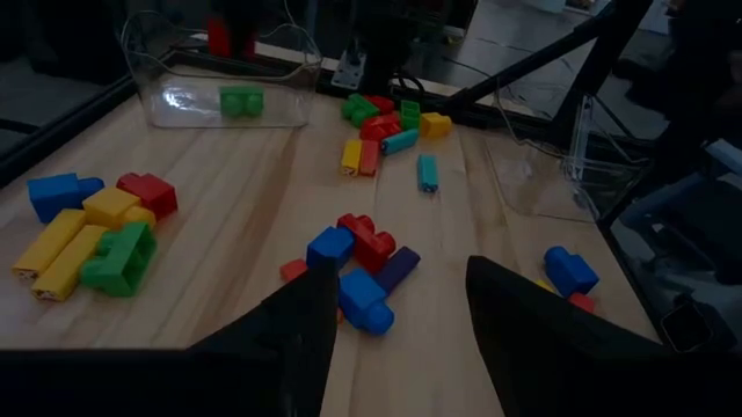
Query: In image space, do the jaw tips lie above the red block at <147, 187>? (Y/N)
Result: N
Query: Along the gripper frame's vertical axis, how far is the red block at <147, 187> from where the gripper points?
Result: 5.2 cm down
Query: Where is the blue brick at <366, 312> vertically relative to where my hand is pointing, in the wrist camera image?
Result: 14.1 cm down
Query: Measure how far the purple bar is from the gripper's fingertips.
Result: 29.1 cm
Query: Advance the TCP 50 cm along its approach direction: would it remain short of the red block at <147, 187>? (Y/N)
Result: N
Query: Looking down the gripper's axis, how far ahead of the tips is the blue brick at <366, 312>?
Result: 18.5 cm
